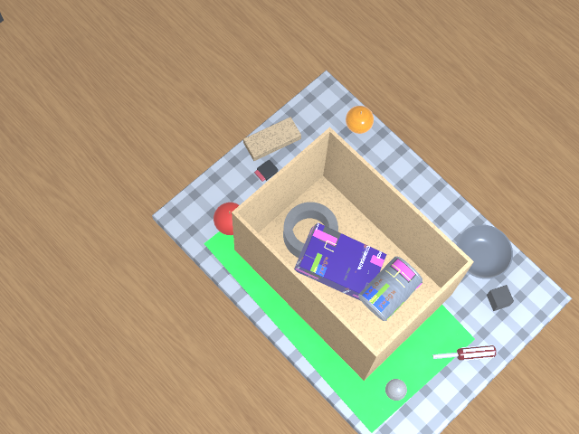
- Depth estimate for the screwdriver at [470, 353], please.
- The screwdriver at [470, 353] appears at a camera distance of 1.9 meters.
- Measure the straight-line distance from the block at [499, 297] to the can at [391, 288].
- The real-world distance between the block at [499, 297] and the can at [391, 288] is approximately 0.3 meters.
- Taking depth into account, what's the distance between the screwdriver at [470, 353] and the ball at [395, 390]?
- The 3D distance between the screwdriver at [470, 353] and the ball at [395, 390] comes to 0.2 meters.
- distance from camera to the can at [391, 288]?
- The estimated depth of the can at [391, 288] from the camera is 1.8 meters.
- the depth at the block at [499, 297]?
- Seen from the camera, the block at [499, 297] lies at a depth of 2.0 meters.
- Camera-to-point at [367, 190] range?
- The camera depth at the point at [367, 190] is 1.9 meters.
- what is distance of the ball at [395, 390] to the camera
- The ball at [395, 390] lies at roughly 1.9 meters from the camera.
